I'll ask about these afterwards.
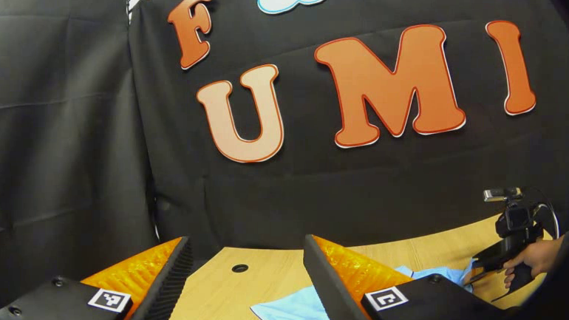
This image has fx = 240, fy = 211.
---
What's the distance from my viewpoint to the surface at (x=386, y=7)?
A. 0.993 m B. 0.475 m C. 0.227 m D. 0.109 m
B
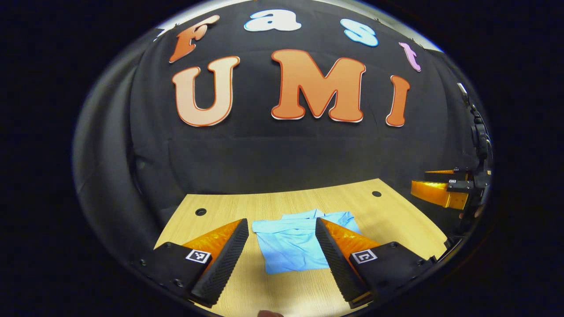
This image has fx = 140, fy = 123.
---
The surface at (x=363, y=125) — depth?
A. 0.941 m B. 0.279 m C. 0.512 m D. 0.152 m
C
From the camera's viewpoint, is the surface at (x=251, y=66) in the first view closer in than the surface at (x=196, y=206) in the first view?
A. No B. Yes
B
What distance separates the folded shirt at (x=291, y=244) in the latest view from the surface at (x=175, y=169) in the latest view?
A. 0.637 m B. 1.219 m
A
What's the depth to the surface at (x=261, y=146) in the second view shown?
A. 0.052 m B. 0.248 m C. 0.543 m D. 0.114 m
C
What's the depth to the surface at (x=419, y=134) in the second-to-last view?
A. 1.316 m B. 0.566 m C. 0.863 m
B
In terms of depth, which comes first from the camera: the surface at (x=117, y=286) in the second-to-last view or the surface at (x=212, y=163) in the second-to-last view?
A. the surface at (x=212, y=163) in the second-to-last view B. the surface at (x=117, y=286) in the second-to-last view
B
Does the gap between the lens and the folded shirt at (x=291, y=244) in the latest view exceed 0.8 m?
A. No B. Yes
A
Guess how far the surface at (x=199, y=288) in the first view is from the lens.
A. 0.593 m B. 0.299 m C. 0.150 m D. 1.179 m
A
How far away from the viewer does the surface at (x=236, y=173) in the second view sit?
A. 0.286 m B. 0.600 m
B
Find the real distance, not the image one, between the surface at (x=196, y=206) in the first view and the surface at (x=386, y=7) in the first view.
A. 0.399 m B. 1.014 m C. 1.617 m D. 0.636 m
B
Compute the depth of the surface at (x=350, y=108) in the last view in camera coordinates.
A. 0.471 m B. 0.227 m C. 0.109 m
A
